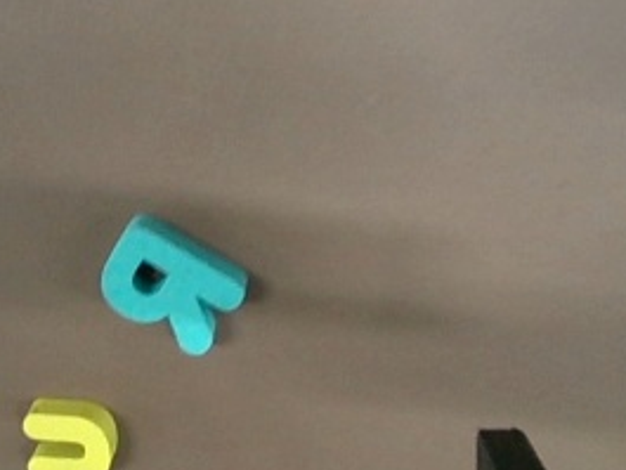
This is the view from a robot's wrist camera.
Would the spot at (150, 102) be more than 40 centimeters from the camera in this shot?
no
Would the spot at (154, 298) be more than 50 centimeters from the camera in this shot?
no
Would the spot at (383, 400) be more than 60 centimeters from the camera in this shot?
no
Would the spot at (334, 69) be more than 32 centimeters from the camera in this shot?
no
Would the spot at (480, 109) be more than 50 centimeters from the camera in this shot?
no
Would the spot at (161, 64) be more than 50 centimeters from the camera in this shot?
no
